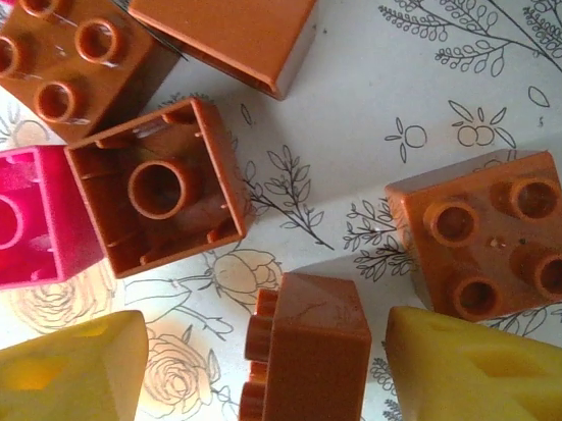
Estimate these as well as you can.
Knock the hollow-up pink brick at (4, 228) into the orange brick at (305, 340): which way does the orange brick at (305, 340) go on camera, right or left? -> right
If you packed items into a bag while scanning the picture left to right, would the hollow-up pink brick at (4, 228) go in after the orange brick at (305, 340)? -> no
